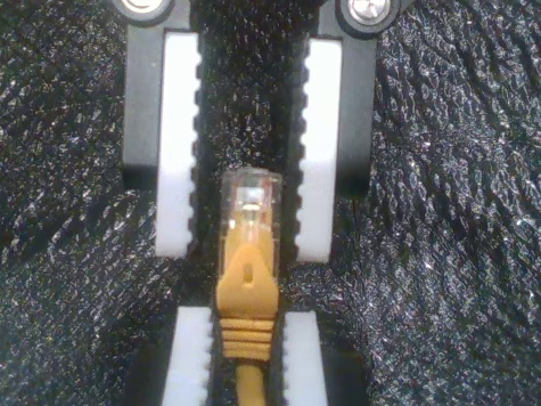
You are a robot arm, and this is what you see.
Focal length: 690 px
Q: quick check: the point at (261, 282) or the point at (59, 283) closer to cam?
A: The point at (261, 282).
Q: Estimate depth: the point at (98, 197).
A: 387 millimeters.
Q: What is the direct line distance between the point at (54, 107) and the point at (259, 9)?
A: 133 millimeters.
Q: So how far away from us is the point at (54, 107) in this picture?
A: 396 millimeters.
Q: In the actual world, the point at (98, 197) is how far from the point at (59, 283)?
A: 51 millimeters.
